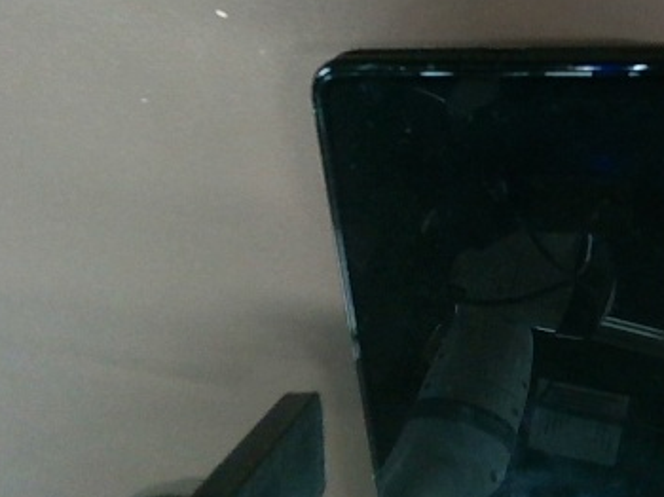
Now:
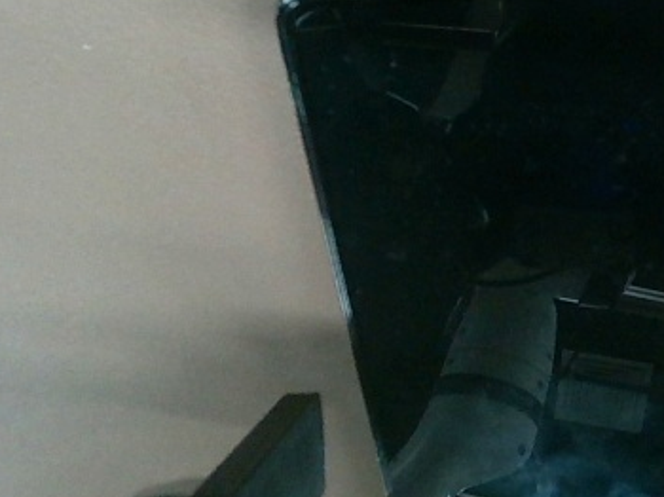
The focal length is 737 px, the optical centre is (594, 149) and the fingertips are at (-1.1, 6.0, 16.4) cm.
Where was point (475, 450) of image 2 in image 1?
[447, 475]
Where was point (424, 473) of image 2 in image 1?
[398, 495]
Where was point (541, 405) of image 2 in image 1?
[515, 432]
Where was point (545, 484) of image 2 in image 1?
out of view
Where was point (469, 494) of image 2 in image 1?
out of view
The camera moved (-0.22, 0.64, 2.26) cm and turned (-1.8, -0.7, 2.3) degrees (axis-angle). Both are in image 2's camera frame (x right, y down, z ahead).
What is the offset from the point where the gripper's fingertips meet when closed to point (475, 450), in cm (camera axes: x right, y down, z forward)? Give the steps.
Same point in image 1: (447, 475)
Lens distortion: small
With the camera's turn undone = (447, 475) rotated by (1.8, 0.7, -2.3) degrees = (471, 452)
Disparity in x = 471 - 475 = -4 px, too small to triangulate
Depth ≈ 14.4 cm
Right of the camera = (x - centre x) * depth / focal length = (475 - 594) * 14.4 / 737 = -2.3 cm
Down from the camera = (y - centre y) * depth / focal length = (450 - 149) * 14.4 / 737 = 5.9 cm
Offset = (right, down, depth) - fingertips = (-2.3, 5.9, 14.4) - (-1.1, 6.0, 16.4) = (-1.2, -0.1, -2.0) cm
Is that point where the fingertips would close? yes
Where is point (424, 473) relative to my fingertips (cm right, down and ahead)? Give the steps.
Same point in image 1: (398, 495)
Lens distortion: small
With the camera's turn undone = (398, 495) rotated by (1.8, 0.7, -2.3) degrees = (424, 473)
Disparity in x = 424 - 424 = 0 px, too small to triangulate
Depth ≈ 14.8 cm
Right of the camera = (x - centre x) * depth / focal length = (424 - 594) * 14.8 / 737 = -3.4 cm
Down from the camera = (y - centre y) * depth / focal length = (473 - 149) * 14.8 / 737 = 6.5 cm
Offset = (right, down, depth) - fingertips = (-3.4, 6.5, 14.8) - (-1.1, 6.0, 16.4) = (-2.3, 0.5, -1.6) cm
Is that point where the fingertips would close? maybe
